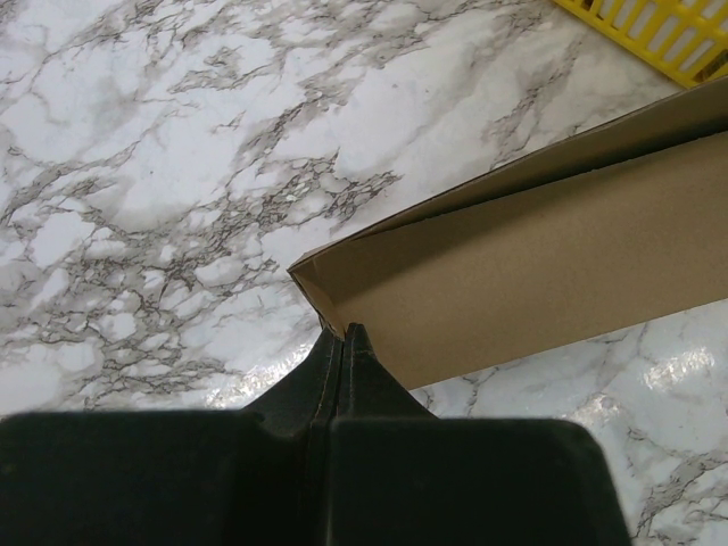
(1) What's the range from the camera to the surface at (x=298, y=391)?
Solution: The camera is 3.5 inches from the surface at (x=298, y=391).
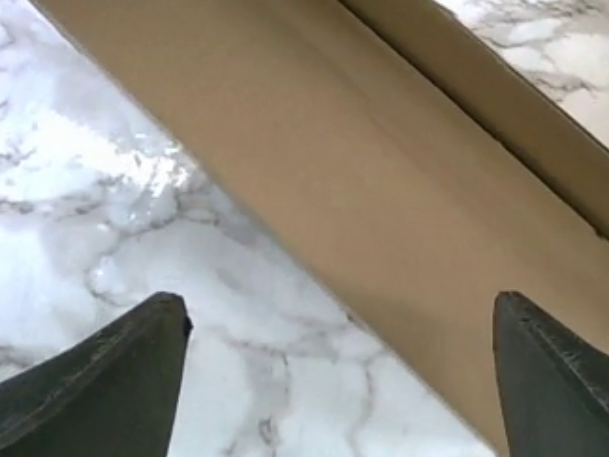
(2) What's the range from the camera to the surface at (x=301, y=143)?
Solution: The camera is 8.3 inches from the surface at (x=301, y=143).
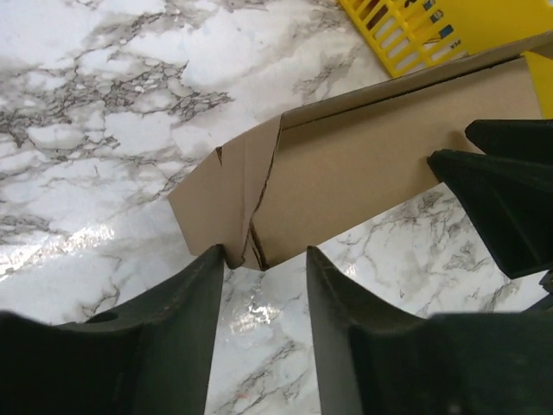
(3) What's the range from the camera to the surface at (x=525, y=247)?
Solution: The camera is 6.9 inches from the surface at (x=525, y=247).
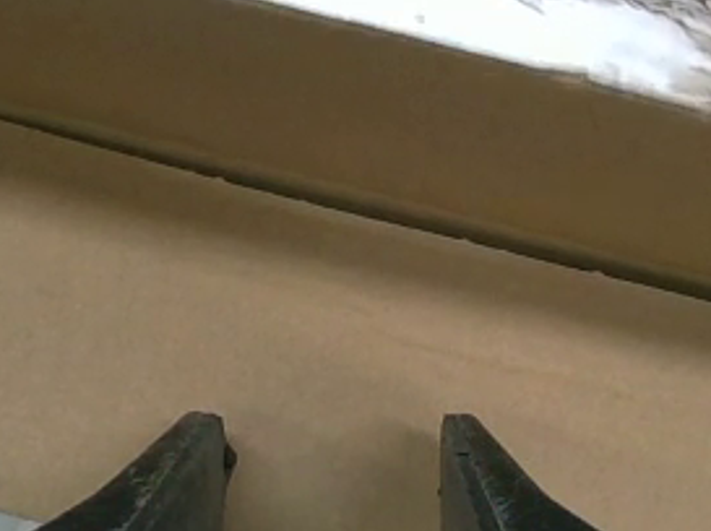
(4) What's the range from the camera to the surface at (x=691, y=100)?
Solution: The camera is 15.1 inches from the surface at (x=691, y=100).
